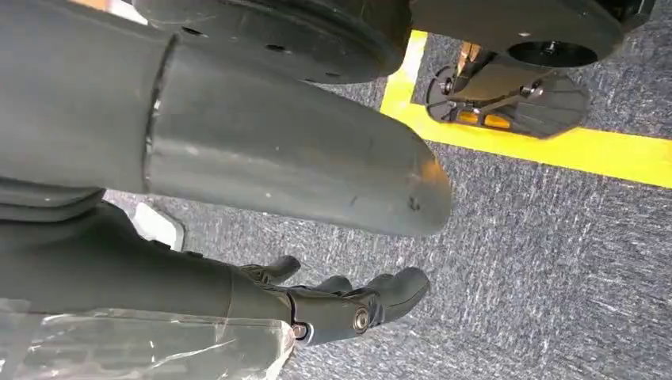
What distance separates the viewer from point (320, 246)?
30.03 inches

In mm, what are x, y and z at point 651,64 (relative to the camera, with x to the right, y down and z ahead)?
(412, -168, 445)

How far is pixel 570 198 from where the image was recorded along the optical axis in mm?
496

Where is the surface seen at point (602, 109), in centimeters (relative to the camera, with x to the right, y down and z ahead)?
(37.2, -11.6, 47.4)

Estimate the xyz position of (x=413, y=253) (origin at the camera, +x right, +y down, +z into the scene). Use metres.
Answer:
(0.143, 0.114, 0.637)

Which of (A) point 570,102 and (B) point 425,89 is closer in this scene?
(A) point 570,102

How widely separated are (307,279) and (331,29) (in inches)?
28.40

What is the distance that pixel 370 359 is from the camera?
0.685 meters

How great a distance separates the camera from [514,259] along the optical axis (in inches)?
21.15

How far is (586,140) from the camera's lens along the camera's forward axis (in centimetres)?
48.5

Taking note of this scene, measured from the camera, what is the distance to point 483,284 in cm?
56.5

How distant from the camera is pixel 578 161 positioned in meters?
0.490

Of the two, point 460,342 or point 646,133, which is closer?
point 646,133

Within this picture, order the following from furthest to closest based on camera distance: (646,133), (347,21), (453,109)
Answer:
(453,109) > (646,133) > (347,21)

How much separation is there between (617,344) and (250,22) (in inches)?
23.81

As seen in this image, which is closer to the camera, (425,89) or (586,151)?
(586,151)

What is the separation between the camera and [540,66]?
0.228 meters

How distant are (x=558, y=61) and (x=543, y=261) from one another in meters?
0.390

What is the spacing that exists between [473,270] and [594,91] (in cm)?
32.0

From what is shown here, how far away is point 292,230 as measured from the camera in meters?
0.815

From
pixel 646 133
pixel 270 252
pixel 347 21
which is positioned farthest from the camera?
pixel 270 252

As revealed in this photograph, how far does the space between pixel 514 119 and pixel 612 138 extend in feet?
0.413

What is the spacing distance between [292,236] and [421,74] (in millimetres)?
450
